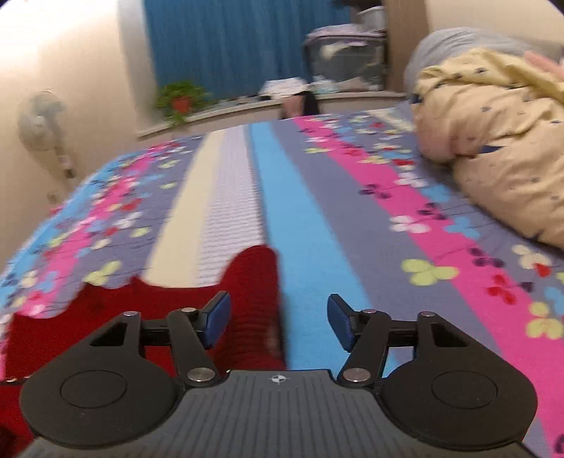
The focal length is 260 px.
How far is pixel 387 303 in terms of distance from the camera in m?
0.28

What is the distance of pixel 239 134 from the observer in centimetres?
107.1

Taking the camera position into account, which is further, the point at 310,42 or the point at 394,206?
the point at 310,42

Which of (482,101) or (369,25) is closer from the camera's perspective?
(482,101)

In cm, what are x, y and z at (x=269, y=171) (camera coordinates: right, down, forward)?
(-2.5, -16.7, 66.6)

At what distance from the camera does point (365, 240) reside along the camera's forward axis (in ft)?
1.27

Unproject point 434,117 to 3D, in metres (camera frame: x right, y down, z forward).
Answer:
(0.318, -0.242, 0.432)

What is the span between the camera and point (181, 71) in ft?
6.22

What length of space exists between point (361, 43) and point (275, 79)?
0.85 m

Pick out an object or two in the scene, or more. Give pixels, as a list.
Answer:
- standing fan (42,123)

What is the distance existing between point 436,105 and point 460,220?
23.7 cm

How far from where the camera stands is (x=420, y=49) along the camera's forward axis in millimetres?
579

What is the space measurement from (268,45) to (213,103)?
0.73 meters

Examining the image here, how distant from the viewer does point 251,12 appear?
1.65 meters

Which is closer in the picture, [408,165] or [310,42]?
[408,165]

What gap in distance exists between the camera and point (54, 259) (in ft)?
1.50

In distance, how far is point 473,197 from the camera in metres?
0.43

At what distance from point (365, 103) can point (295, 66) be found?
78.6 cm
